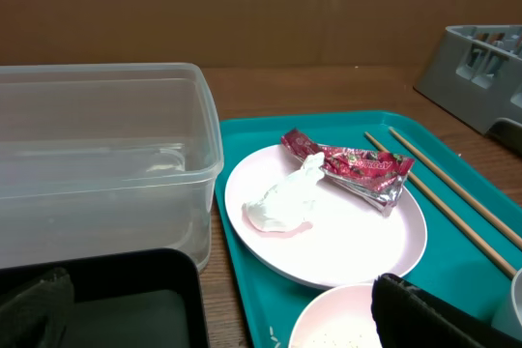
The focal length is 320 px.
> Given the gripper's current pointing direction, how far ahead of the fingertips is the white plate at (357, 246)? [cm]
15.2 cm.
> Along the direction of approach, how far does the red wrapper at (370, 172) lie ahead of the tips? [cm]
21.2 cm.
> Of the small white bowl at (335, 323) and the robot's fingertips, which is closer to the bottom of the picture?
The small white bowl at (335, 323).
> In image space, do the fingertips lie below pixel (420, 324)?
No.
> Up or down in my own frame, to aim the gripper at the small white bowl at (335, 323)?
Down.
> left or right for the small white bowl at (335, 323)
Right.
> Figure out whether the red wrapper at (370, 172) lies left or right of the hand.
Right.
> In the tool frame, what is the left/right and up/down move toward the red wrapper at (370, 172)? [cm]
Right by 14.7 cm, down by 6.3 cm.
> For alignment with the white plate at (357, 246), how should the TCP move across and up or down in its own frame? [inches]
Right by 4.7 in, down by 4.2 in.
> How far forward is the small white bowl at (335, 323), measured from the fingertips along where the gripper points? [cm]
6.7 cm.
